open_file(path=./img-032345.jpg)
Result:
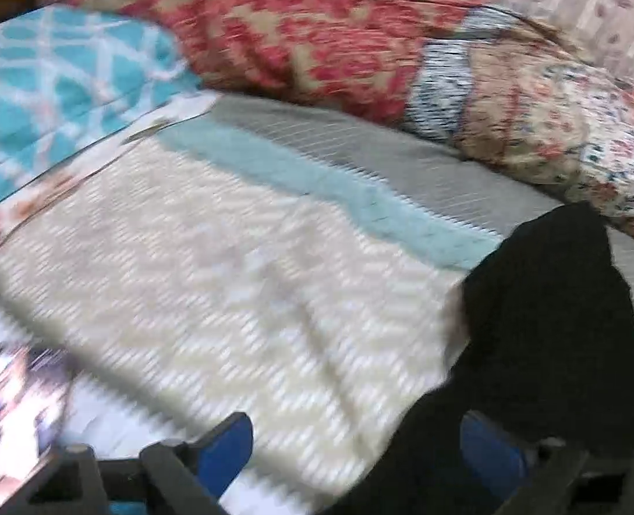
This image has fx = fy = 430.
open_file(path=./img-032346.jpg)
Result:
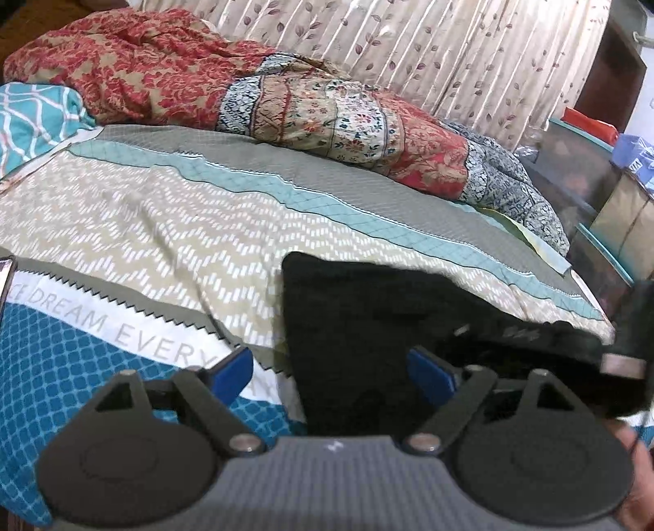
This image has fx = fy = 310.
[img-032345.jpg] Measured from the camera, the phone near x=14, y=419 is 21.4 centimeters away.
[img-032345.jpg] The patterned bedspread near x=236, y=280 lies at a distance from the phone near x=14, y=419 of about 20.0 centimeters.
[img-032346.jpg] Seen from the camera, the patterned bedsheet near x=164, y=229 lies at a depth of 28.2 centimeters.
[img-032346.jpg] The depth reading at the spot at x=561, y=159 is 104.7 centimeters.
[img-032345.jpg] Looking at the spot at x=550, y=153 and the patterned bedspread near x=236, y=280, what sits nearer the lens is the patterned bedspread near x=236, y=280.
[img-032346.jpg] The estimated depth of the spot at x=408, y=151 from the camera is 67.8 centimeters.
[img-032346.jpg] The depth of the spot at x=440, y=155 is 70.6 centimeters.
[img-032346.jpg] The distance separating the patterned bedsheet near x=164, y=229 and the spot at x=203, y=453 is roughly 29.0 centimeters.
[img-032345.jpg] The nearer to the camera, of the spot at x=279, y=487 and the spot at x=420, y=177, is the spot at x=279, y=487.
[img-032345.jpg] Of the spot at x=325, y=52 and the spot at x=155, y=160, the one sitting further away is the spot at x=325, y=52.
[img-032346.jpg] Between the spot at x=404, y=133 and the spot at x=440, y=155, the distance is 11.8 centimeters.
